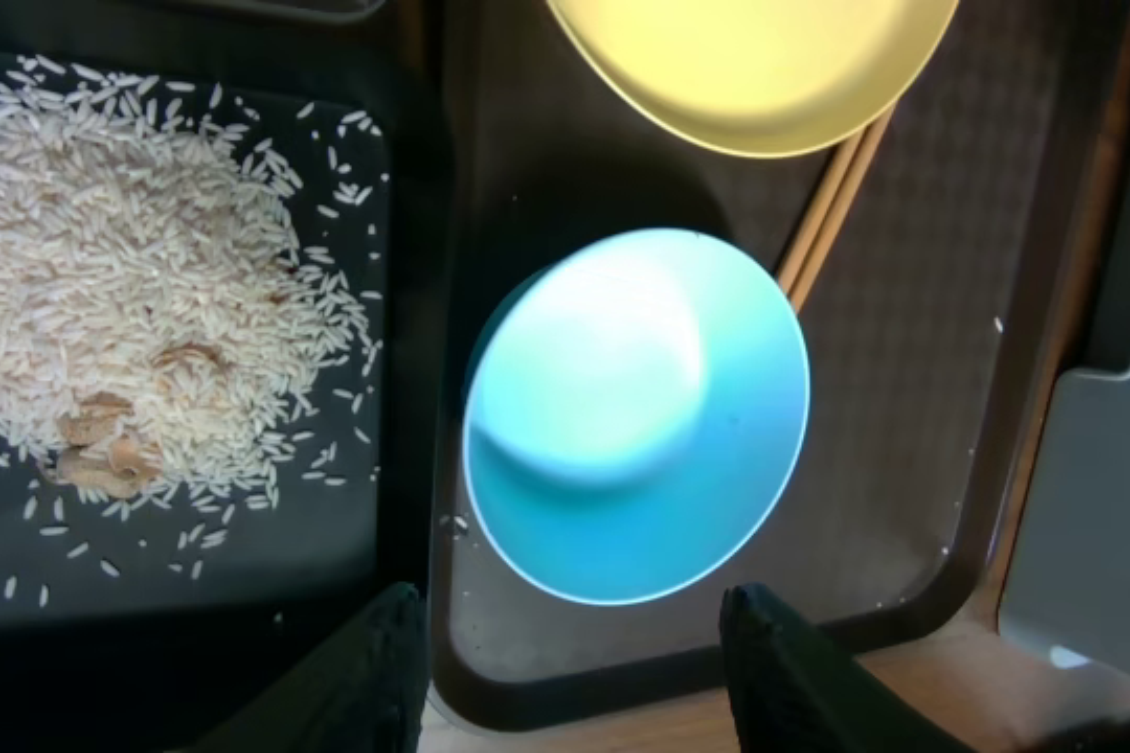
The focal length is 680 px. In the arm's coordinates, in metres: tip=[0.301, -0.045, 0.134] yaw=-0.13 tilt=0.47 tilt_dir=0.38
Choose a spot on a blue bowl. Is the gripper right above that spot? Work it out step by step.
Blue bowl: at (637, 411)
Going straight down, the gripper lands at: (394, 394)
Offset right in the picture ≈ 0.089 m
Offset up in the picture ≈ -0.016 m
Picture right, in the arm's axes = (cos(yaw), sin(yaw)) = (cos(-0.13), sin(-0.13)) = (0.992, -0.130)
Picture up, in the arm's axes = (-sin(yaw), cos(yaw)) = (0.130, 0.992)
Move = offset right × picture right + offset up × picture up = 0.089 × (0.992, -0.130) + (-0.016) × (0.130, 0.992) = (0.086, -0.027) m
New position = tip + move = (0.301, -0.045) + (0.086, -0.027) = (0.387, -0.072) m
Distance to move = √(0.086² + (-0.027)²) = 0.090 m
Lined up (within 0.02 m)? 0.090 ≥ 0.02, so no
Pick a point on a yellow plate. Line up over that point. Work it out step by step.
Yellow plate: at (762, 76)
Going straight down, the gripper lands at: (394, 394)
Offset right in the picture ≈ 0.135 m
Offset up in the picture ≈ 0.105 m
Picture right, in the arm's axes = (cos(yaw), sin(yaw)) = (cos(-0.13), sin(-0.13)) = (0.992, -0.130)
Picture up, in the arm's axes = (-sin(yaw), cos(yaw)) = (0.130, 0.992)
Move = offset right × picture right + offset up × picture up = 0.135 × (0.992, -0.130) + 0.105 × (0.130, 0.992) = (0.148, 0.087) m
New position = tip + move = (0.301, -0.045) + (0.148, 0.087) = (0.449, 0.042) m
Distance to move = √(0.148² + 0.087²) = 0.172 m
Lined up before moving (within 0.02 m)? 0.172 ≥ 0.02, so no
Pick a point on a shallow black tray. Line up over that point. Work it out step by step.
Shallow black tray: at (925, 316)
Going straight down, the gripper lands at: (394, 394)
Offset right in the picture ≈ 0.240 m
Offset up in the picture ≈ 0.012 m
Picture right, in the arm's axes = (cos(yaw), sin(yaw)) = (cos(-0.13), sin(-0.13)) = (0.992, -0.130)
Picture up, in the arm's axes = (-sin(yaw), cos(yaw)) = (0.130, 0.992)
Move = offset right × picture right + offset up × picture up = 0.240 × (0.992, -0.130) + 0.012 × (0.130, 0.992) = (0.240, -0.019) m
New position = tip + move = (0.301, -0.045) + (0.240, -0.019) = (0.541, -0.064) m
Distance to move = √(0.240² + (-0.019)²) = 0.241 m
Lined up before moving (within 0.02 m)? 0.241 ≥ 0.02, so no
